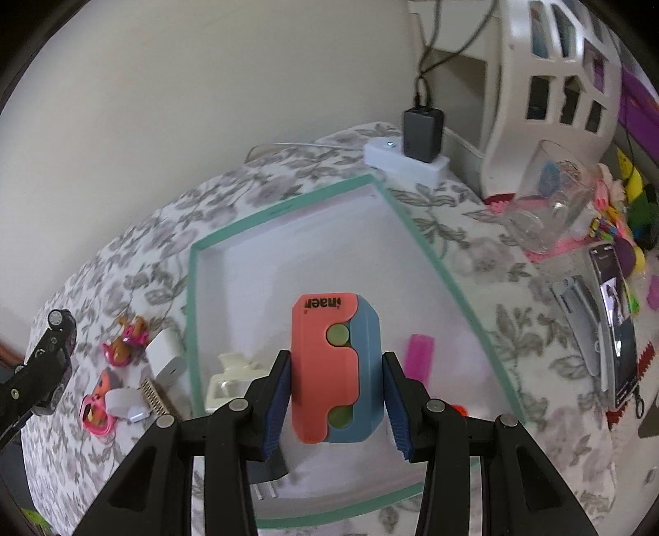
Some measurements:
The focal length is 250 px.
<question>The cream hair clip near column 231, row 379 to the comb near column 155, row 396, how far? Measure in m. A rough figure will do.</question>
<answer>Around 0.10 m.</answer>
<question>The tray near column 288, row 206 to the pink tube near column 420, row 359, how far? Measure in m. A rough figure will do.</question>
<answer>Around 0.21 m.</answer>
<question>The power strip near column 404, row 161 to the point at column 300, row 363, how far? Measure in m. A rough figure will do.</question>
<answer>Around 0.29 m.</answer>
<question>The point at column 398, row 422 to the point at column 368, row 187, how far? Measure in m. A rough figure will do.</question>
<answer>Around 0.27 m.</answer>
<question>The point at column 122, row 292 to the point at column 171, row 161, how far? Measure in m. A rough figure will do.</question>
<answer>Around 0.26 m.</answer>
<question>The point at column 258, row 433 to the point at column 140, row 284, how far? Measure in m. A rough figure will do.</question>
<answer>Around 0.36 m.</answer>
